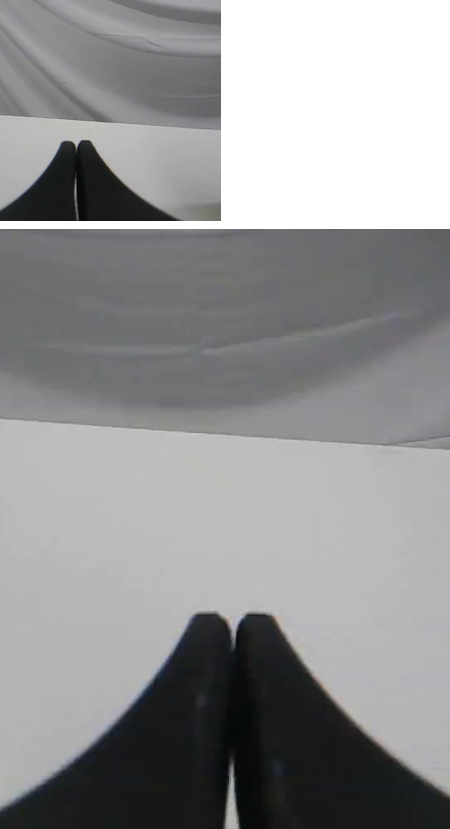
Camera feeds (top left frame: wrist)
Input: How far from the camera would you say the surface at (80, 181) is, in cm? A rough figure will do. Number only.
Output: 9
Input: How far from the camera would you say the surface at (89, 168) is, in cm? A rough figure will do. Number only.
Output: 9
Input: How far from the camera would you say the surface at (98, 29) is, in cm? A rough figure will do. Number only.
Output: 102
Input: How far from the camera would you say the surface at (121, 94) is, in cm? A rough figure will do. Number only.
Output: 116
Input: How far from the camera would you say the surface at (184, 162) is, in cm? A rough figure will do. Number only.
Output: 57
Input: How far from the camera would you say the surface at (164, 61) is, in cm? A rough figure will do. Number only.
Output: 110
